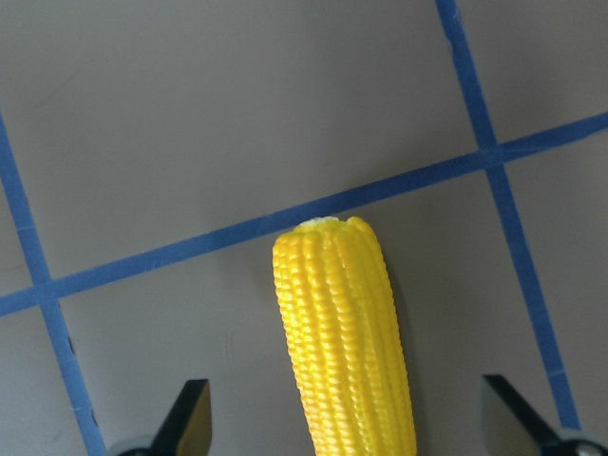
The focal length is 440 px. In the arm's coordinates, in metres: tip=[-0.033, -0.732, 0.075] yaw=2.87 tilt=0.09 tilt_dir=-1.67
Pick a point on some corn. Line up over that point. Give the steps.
Corn: at (346, 333)
Going straight down, the gripper lands at: (336, 364)
Gap right in the image ≈ 0.005 m
Gap up in the image ≈ 0.013 m
Image right, in the arm's axes = (cos(yaw), sin(yaw)) = (cos(2.87), sin(2.87)) = (-0.963, 0.268)
Image up, in the arm's axes = (-sin(yaw), cos(yaw)) = (-0.268, -0.963)
Move = gap right × image right + gap up × image up = 0.005 × (-0.963, 0.268) + 0.013 × (-0.268, -0.963) = (-0.008, -0.011) m
Goal = tip + move = (-0.033, -0.732) + (-0.008, -0.011) = (-0.041, -0.743) m
Distance to move = √((-0.008)² + (-0.011)²) = 0.014 m
Lined up already (within 0.02 m)? 0.014 < 0.02, so yes
